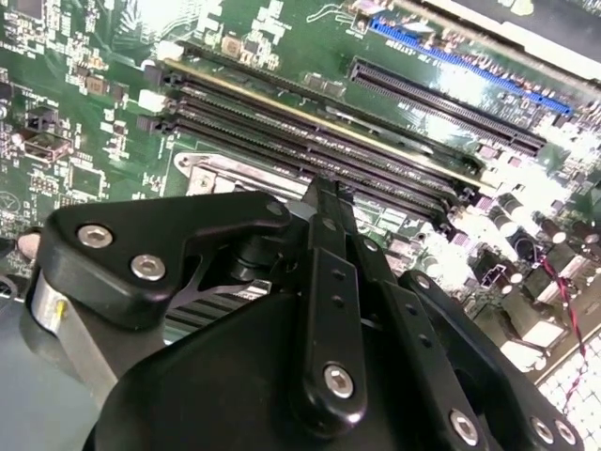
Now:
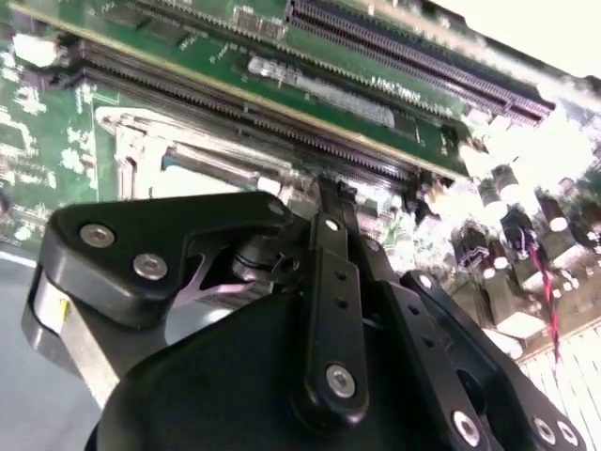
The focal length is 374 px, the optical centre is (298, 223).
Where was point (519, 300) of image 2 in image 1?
[536, 312]
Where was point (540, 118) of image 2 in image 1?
[536, 149]
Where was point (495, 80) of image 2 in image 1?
[501, 121]
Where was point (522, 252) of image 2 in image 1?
[535, 264]
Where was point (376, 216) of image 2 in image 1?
[407, 242]
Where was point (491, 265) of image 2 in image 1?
[508, 282]
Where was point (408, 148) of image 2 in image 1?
[449, 167]
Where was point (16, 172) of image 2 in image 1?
hidden
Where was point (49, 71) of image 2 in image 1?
[156, 118]
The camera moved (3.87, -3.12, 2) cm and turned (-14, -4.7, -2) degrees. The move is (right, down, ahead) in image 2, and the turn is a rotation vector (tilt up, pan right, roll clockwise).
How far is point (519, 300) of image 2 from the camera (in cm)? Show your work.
Match in image 1: (536, 312)
Lens distortion: small
With the camera's turn undone = (536, 312) rotated by (14, 4.7, 2) degrees = (571, 230)
Parallax in y = 230 - 300 = -70 px
Pixels from centre = 230 - 223 = 7 px
Depth = (focal length × move down - pixels from centre × move ahead) / parallax = (374 × (-3.12) - 7 × 2) / (-70) = (-1166.88 - 14) / (-70) = -1180.88 / (-70) = 16.9 cm
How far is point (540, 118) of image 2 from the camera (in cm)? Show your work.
Match in image 1: (536, 149)
Lens distortion: small
With the camera's turn undone = (536, 149) rotated by (14, 4.7, 2) degrees = (609, 49)
Parallax in x = 609 - 540 = 69 px
Pixels from centre = 609 - 298 = 311 px
Depth = (focal length × move right - pixels from centre × move ahead) / parallax = (374 × 3.87 - 311 × 2) / 69 = (1447.38 - 622) / 69 = 825.38 / 69 = 12.0 cm
